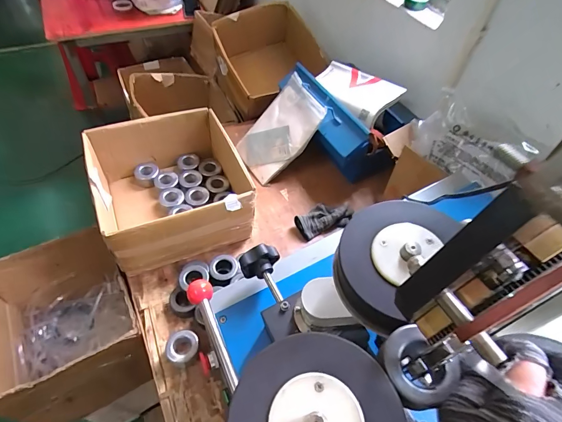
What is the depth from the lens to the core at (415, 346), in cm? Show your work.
Edges: (382, 344), (449, 394)
True span parallel to the image plane ≈ 6.7 cm
Apparent span = √((449 − 382)² + (394 − 344)²) = 84 px
Focal length ≈ 330 px
Distance from the camera = focal length × true span / apparent span = 330 × 6.7 / 84 = 26.3 cm
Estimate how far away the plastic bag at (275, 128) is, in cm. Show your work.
Edges: (310, 93), (250, 171)
True span parallel to the image plane ≈ 28.3 cm
Apparent span = √((310 − 250)² + (171 − 93)²) = 98 px
Distance from the camera = focal length × true span / apparent span = 330 × 28.3 / 98 = 95.3 cm
